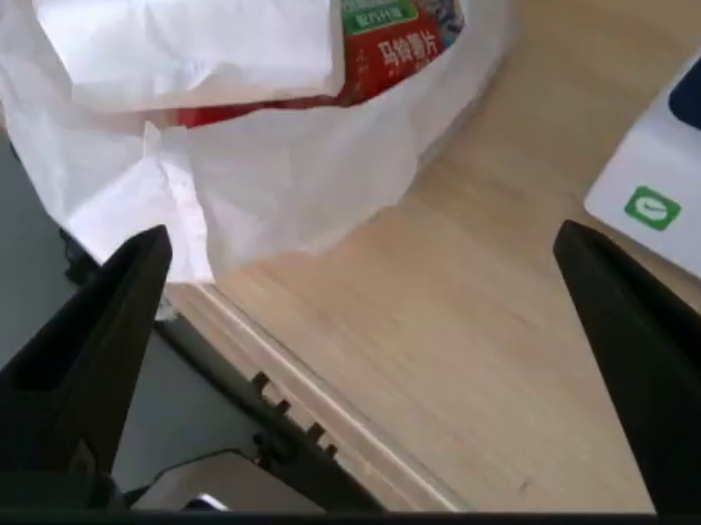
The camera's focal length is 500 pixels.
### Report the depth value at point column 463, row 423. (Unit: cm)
I'd say 19.8 cm.

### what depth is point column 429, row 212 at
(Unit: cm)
Approximately 24.4 cm.

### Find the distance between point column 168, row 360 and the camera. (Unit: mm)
Approximately 1126 mm.

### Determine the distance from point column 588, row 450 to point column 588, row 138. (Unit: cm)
Straight line: 15.5 cm.

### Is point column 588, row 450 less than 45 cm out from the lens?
yes

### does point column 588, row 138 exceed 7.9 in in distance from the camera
yes

